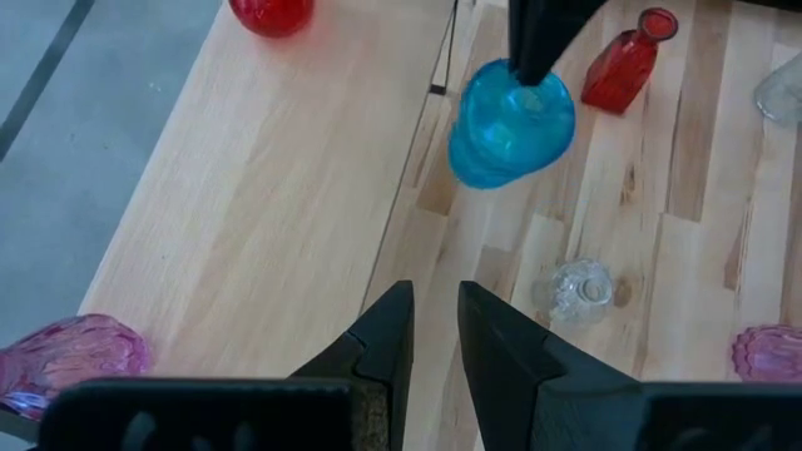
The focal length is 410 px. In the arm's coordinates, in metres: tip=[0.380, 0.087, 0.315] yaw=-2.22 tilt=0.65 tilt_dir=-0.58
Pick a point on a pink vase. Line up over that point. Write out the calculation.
Pink vase: pixel (63, 363)
Where the gripper would land: (432, 340)
Error right in the picture: about -0.207 m
Error up in the picture: about -0.019 m
Picture right, in the arm's axes = (cos(yaw), sin(yaw)) = (cos(-2.22), sin(-2.22)) = (-0.605, -0.797)
Picture up, in the arm's axes = (-sin(yaw), cos(yaw)) = (0.797, -0.605)
Move = error right * picture right + error up * picture up = -0.207 * (-0.605, -0.797) + (-0.019) * (0.797, -0.605) = (0.110, 0.176) m
Goal = tip + move = (0.380, 0.087) + (0.110, 0.176) = (0.490, 0.263) m
Length of the move = sqrt(0.110^2 + 0.176^2) = 0.208 m
Lined up before the move (within 0.02 m)? 0.208 >= 0.02, so no
